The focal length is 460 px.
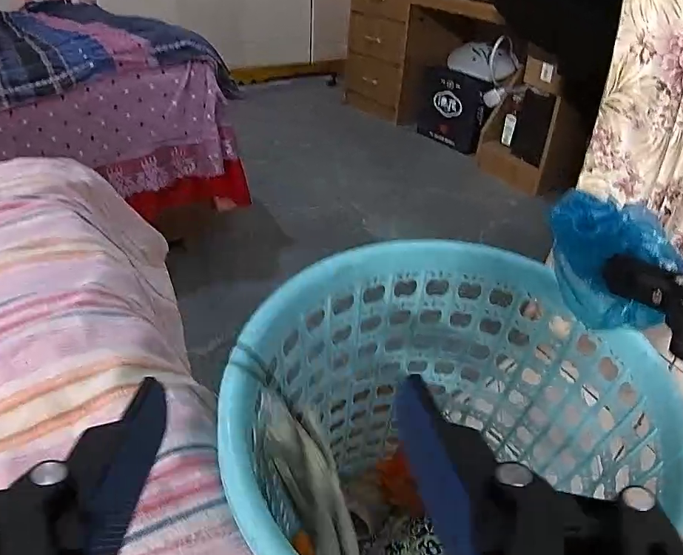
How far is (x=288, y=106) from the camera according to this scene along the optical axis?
2.041 metres

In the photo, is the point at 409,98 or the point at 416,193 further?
the point at 409,98

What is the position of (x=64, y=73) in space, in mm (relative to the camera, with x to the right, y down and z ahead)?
(-497, -379, 666)

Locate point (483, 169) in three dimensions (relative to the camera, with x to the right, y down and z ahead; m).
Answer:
(0.544, -0.403, 1.642)

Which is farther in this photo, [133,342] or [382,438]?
[382,438]

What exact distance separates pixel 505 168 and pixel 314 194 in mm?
732

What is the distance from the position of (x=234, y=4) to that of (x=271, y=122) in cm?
79.2

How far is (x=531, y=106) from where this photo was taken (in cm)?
140.8

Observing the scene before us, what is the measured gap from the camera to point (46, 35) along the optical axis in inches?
35.64

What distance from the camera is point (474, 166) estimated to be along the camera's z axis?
1664 millimetres

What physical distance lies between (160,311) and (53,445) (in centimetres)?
23.8

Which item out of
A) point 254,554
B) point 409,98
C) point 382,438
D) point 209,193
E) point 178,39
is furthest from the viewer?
point 409,98

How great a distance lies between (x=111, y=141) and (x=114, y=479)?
2.783ft

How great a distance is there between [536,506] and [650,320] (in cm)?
15.0

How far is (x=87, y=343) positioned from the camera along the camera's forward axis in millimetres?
202

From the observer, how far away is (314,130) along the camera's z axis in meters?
1.801

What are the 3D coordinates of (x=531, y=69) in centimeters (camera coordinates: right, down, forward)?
(66.7, -69.3, 134.8)

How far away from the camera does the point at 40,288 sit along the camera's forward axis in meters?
0.224

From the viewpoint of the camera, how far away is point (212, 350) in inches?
33.18

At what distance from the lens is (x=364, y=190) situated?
1409mm

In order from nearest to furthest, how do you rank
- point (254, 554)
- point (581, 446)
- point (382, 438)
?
point (254, 554), point (581, 446), point (382, 438)

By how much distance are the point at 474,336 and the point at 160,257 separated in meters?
0.367

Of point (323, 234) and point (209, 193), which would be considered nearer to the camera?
point (209, 193)
